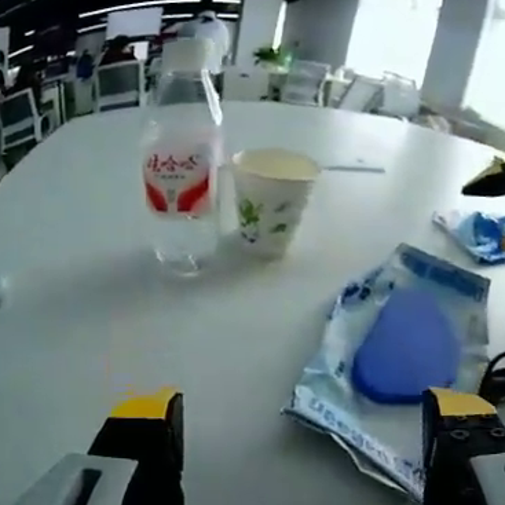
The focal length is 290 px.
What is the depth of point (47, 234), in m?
0.237
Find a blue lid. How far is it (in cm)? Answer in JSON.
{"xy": [407, 355], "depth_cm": 18.7}
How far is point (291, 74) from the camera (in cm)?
259.4
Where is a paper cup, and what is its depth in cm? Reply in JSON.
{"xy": [263, 220], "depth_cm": 22.8}
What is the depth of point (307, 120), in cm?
72.7
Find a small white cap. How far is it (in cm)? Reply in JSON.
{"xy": [185, 55], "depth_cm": 12.4}
